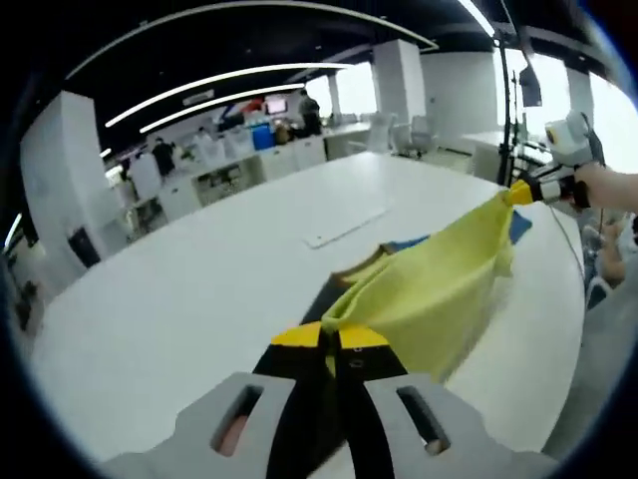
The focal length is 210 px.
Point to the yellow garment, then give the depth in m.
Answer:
(439,289), 0.160 m

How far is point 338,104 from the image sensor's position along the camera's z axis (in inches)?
226.74

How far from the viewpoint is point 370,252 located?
1.379ft

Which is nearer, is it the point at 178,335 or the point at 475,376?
the point at 475,376

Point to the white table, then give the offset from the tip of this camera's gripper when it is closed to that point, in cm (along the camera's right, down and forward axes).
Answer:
[189,289], offset (-30.4, 7.5, 26.4)

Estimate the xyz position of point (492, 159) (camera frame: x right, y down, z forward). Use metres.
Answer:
(1.611, -0.726, 1.495)

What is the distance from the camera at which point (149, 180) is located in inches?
59.83

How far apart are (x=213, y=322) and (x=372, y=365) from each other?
0.341 m

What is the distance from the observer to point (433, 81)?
355.8 centimetres

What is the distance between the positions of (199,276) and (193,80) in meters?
5.199

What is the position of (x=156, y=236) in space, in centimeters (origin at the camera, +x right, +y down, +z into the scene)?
(-71.6, 0.9, 67.0)

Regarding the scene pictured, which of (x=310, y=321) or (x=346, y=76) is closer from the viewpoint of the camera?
(x=310, y=321)

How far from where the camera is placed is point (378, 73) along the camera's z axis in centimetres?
352.4

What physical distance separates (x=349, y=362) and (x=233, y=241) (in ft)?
1.751

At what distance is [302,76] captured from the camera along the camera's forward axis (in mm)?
5554

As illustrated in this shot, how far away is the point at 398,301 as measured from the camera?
14.7cm

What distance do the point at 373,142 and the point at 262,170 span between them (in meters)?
1.302

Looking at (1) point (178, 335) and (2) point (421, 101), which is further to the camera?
(2) point (421, 101)

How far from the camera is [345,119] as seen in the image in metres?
4.115
